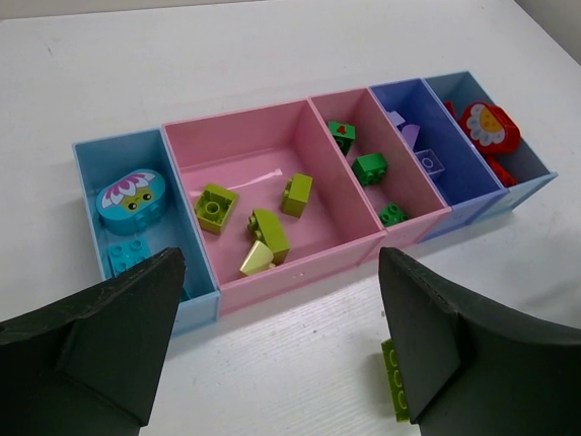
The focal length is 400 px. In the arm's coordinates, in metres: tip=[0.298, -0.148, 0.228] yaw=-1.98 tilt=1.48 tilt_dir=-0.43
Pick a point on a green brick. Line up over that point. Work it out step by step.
Green brick: pixel (215, 204)
Spot straight below the gripper: (239, 375)
Offset right in the picture: about -0.035 m
Offset up in the picture: about 0.146 m
Picture right, in the arm's axes = (cos(yaw), sin(yaw)) = (cos(-1.98), sin(-1.98)) = (-0.398, -0.917)
Picture up, in the arm's axes = (-sin(yaw), cos(yaw)) = (0.917, -0.398)
Move = offset right * picture right + offset up * picture up = -0.035 * (-0.398, -0.917) + 0.146 * (0.917, -0.398) = (0.148, -0.026) m
New position = tip + move = (0.298, -0.148) + (0.148, -0.026) = (0.446, -0.174) m
Length of the move = sqrt(0.148^2 + (-0.026)^2) = 0.150 m
Lined up before moving (within 0.02 m)? 0.150 >= 0.02, so no
